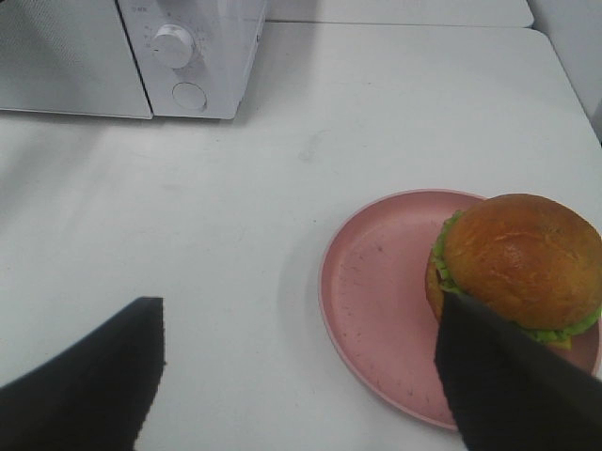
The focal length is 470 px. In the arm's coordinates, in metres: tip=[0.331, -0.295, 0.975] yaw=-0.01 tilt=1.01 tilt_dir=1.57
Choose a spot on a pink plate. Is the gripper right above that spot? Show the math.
Pink plate: at (376, 301)
Where the gripper would land: below the picture
Offset right in the picture: about 0.065 m
Offset up in the picture: about 0.126 m
Picture right, in the arm's axes = (cos(yaw), sin(yaw)) = (cos(-0.01), sin(-0.01)) = (1.000, -0.010)
Picture up, in the arm's axes = (-sin(yaw), cos(yaw)) = (0.010, 1.000)
Move = offset right * picture right + offset up * picture up = 0.065 * (1.000, -0.010) + 0.126 * (0.010, 1.000) = (0.066, 0.125) m
Target = tip + move = (0.331, -0.295) + (0.066, 0.125) = (0.397, -0.170) m
Length of the move = sqrt(0.066^2 + 0.125^2) = 0.141 m
Lined up (within 0.02 m)? 0.141 >= 0.02, so no
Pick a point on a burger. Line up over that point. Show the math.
Burger: at (517, 255)
Where the gripper would land: below the picture
Offset right in the picture: about 0.143 m
Offset up in the picture: about 0.113 m
Picture right, in the arm's axes = (cos(yaw), sin(yaw)) = (cos(-0.01), sin(-0.01)) = (1.000, -0.010)
Picture up, in the arm's axes = (-sin(yaw), cos(yaw)) = (0.010, 1.000)
Move = offset right * picture right + offset up * picture up = 0.143 * (1.000, -0.010) + 0.113 * (0.010, 1.000) = (0.144, 0.112) m
Target = tip + move = (0.331, -0.295) + (0.144, 0.112) = (0.475, -0.183) m
Length of the move = sqrt(0.144^2 + 0.112^2) = 0.182 m
Lined up already (within 0.02 m)? 0.182 >= 0.02, so no
